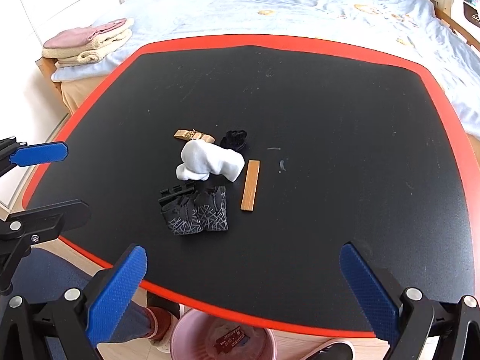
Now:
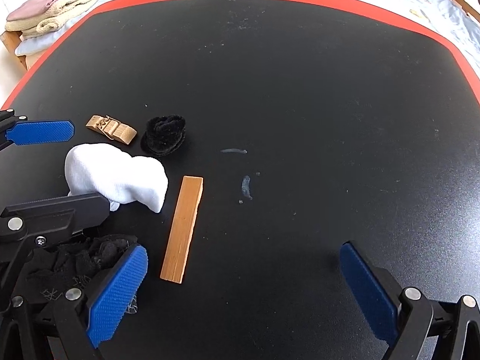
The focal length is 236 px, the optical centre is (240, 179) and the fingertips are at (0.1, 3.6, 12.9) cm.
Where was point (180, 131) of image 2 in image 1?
[245, 138]
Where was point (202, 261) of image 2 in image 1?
[262, 200]
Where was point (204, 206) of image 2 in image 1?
[261, 175]
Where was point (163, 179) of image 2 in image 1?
[242, 160]
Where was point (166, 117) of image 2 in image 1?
[236, 130]
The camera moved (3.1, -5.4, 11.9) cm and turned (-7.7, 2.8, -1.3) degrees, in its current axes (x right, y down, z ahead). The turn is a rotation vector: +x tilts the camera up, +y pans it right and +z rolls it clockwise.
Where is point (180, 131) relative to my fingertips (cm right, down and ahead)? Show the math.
In image 1: (245, 138)
Lens distortion: small
Without the rotation = (245, 138) rotated by (7.7, -2.8, 1.3) degrees = (235, 104)
Shift in x = 235 - 180 = 55 px
Pixels from centre = 235 - 240 = -5 px
Depth = (focal length * move right - pixels from centre * move ahead) / shift = (236 * 3.1 - (-5) * 11.9) / 55 = (731.6 - (-59.5)) / 55 = 791.1 / 55 = 14.4 cm
Right of the camera ≈ -3.8 cm
Down from the camera ≈ -3.0 cm
Offset = (right, down, depth) - fingertips = (-3.8, -3.0, 14.4) - (0.1, 3.6, 12.9) = (-3.9, -6.6, 1.5) cm
Is that point where the fingertips would close? no
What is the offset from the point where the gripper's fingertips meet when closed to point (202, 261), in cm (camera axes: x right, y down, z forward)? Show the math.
In image 1: (262, 200)
Lens distortion: small
Without the rotation = (262, 200) rotated by (7.7, -2.8, 1.3) degrees = (250, 169)
Shift in y = 169 - 261 = -92 px
Pixels from centre = 169 - 179 = -10 px
Depth = (focal length * move down - pixels from centre * move ahead) / shift = (236 * (-5.4) - (-10) * 11.9) / (-92) = (-1274.4 - (-119)) / (-92) = -1155.4 / (-92) = 12.6 cm
Right of the camera ≈ -2.1 cm
Down from the camera ≈ 4.6 cm
Offset = (right, down, depth) - fingertips = (-2.1, 4.6, 12.6) - (0.1, 3.6, 12.9) = (-2.2, 1.0, -0.3) cm
Is that point where the fingertips would close? maybe
